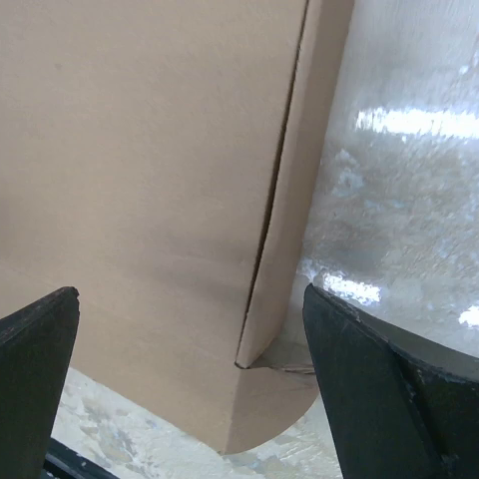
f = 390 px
1. How big is the sideways gap from the hand to the cardboard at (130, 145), and which way? Round it. Answer in a sentence.
Laterally, the cardboard lies away from the gripper tips by 3 cm to the left.
2. Quick one: depth of the cardboard? Round it. Answer in a sentence.
By my estimate, the cardboard is 20 cm from the camera.
